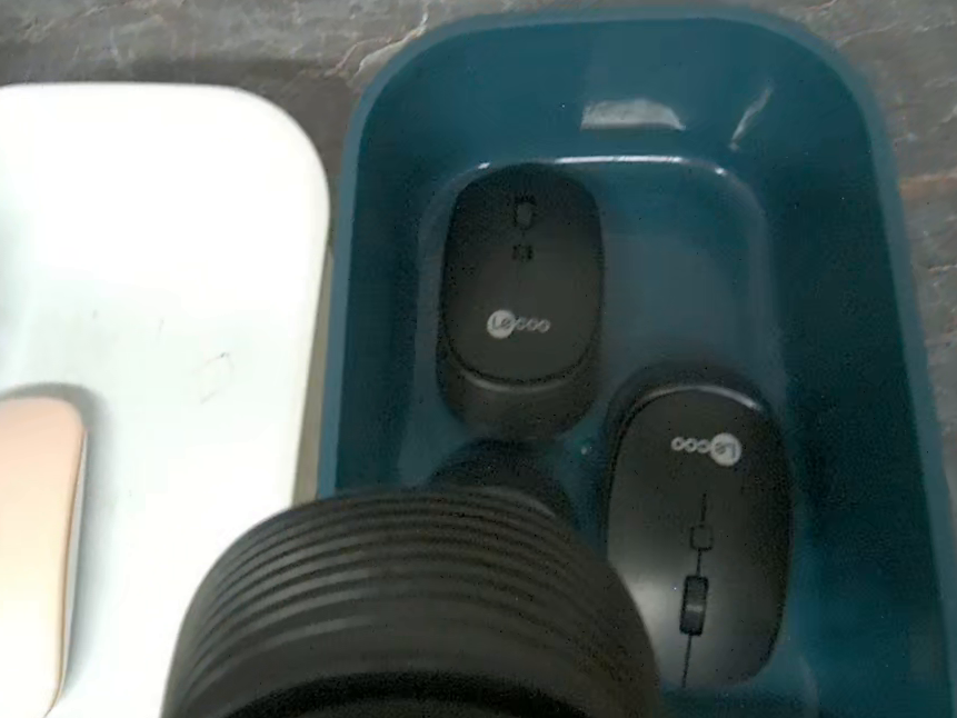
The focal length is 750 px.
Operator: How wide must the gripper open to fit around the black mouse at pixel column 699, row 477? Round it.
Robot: approximately 5cm
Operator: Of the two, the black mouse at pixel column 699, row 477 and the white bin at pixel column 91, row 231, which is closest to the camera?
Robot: the black mouse
